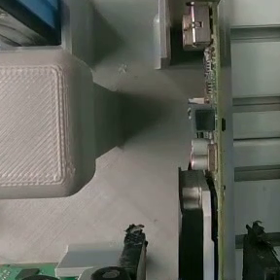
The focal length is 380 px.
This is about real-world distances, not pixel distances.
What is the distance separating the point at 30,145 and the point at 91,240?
0.155 m

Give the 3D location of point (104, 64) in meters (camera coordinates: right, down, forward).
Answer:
(-0.019, -0.042, 0.213)

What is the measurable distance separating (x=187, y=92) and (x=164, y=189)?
2.17 inches

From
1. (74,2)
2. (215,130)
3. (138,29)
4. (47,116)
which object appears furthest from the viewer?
(138,29)

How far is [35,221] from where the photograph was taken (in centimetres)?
22.0

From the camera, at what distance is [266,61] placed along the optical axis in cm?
21.1

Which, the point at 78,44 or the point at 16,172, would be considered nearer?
the point at 16,172

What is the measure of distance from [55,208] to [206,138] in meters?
0.110

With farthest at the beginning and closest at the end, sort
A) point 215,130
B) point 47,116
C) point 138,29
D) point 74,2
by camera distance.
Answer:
1. point 138,29
2. point 74,2
3. point 215,130
4. point 47,116

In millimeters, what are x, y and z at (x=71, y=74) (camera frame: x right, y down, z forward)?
(-13, -13, 76)

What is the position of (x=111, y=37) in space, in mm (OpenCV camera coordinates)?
(-16, -57, 212)

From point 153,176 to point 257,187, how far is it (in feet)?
0.197

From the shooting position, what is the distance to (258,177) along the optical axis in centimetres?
21.6

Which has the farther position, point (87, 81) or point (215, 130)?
point (215, 130)

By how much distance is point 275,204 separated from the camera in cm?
21.5

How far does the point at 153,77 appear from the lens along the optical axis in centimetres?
21.2

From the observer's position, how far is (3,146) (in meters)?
0.075

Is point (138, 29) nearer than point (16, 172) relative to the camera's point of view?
No

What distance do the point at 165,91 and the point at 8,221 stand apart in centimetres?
11.3

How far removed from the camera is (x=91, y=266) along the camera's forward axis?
197mm

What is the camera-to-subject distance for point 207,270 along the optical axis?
0.459ft

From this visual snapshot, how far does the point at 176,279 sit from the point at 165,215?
3.7 centimetres

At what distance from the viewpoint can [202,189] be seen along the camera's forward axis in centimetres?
14.1
